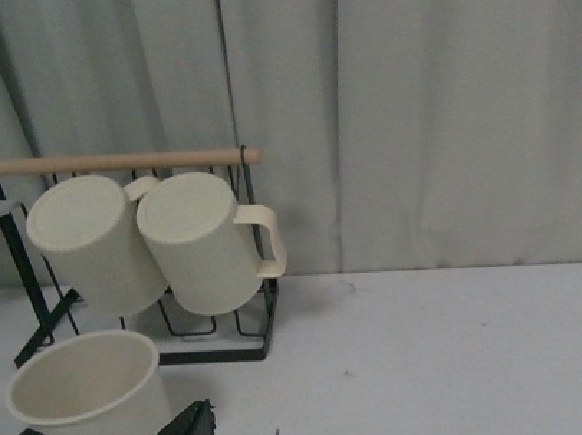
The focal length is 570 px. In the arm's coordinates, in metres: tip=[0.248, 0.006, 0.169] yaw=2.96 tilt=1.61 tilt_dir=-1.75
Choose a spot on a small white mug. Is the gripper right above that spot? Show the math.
Small white mug: pixel (81, 224)
Spot straight below the gripper: below the image
Offset right in the image ≈ -0.232 m
Offset up in the image ≈ 0.312 m
Image right, in the arm's axes = (cos(yaw), sin(yaw)) = (cos(2.96), sin(2.96)) = (-0.984, 0.181)
Image up, in the arm's axes = (-sin(yaw), cos(yaw)) = (-0.181, -0.984)
Move = offset right × image right + offset up × image up = -0.232 × (-0.984, 0.181) + 0.312 × (-0.181, -0.984) = (0.172, -0.349) m
New position = tip + move = (0.248, 0.006) + (0.172, -0.349) = (0.420, -0.343) m
Distance to move = √(0.172² + (-0.349)²) = 0.389 m
Lined up (within 0.02 m)? 0.389 ≥ 0.02, so no
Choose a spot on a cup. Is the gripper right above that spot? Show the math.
Cup: pixel (86, 396)
Spot straight below the gripper: below the image
Offset right in the image ≈ -0.230 m
Offset up in the image ≈ 0.253 m
Image right, in the arm's axes = (cos(yaw), sin(yaw)) = (cos(2.96), sin(2.96)) = (-0.984, 0.181)
Image up, in the arm's axes = (-sin(yaw), cos(yaw)) = (-0.181, -0.984)
Move = offset right × image right + offset up × image up = -0.230 × (-0.984, 0.181) + 0.253 × (-0.181, -0.984) = (0.181, -0.291) m
New position = tip + move = (0.248, 0.006) + (0.181, -0.291) = (0.429, -0.285) m
Distance to move = √(0.181² + (-0.291)²) = 0.343 m
Lined up (within 0.02 m)? 0.343 ≥ 0.02, so no
